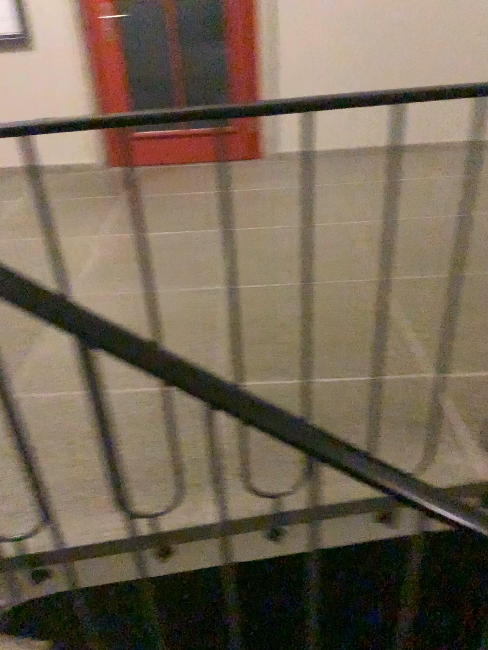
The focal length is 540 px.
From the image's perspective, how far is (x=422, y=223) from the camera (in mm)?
2854

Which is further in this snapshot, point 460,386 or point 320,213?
point 320,213

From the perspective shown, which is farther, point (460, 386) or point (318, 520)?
point (460, 386)

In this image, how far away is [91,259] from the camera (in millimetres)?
2631

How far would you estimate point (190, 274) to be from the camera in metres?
2.43

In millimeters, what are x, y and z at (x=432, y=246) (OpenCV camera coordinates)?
(913, -346, 2600)

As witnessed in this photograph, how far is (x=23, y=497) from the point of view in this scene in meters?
1.36

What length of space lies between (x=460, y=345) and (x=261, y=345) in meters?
0.68

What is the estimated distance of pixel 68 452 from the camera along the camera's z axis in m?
1.49

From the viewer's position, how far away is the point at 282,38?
12.1 ft

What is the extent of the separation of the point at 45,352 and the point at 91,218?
1471 mm

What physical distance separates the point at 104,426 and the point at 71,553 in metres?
0.56

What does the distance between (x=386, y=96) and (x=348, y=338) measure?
108 cm

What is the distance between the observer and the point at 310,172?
351 cm

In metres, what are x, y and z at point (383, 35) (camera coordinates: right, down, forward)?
(0.96, -1.94, 3.69)

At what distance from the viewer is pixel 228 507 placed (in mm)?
1318

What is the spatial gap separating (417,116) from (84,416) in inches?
146

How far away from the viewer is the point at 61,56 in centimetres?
373

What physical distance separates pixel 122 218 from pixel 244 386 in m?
1.81

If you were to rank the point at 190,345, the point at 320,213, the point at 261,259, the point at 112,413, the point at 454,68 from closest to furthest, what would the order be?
the point at 112,413
the point at 190,345
the point at 261,259
the point at 320,213
the point at 454,68

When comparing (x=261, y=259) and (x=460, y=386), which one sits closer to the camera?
(x=460, y=386)

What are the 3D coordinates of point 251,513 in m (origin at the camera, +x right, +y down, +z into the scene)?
(0.02, 0.49, 1.34)

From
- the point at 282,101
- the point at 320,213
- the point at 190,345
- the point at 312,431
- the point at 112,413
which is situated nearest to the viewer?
the point at 312,431
